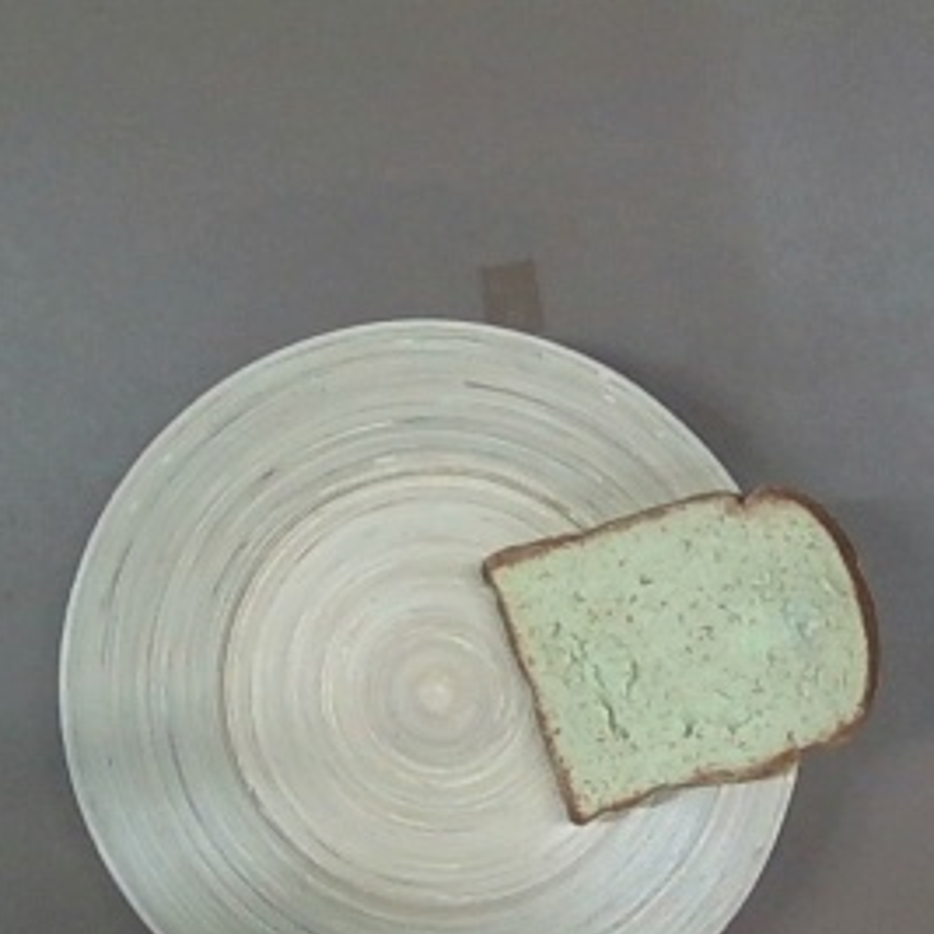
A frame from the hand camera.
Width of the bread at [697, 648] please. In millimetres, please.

141 millimetres

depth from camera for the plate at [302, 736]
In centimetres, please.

57.7 centimetres

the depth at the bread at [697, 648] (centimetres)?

52.2 centimetres

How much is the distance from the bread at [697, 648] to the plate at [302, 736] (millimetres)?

178 millimetres

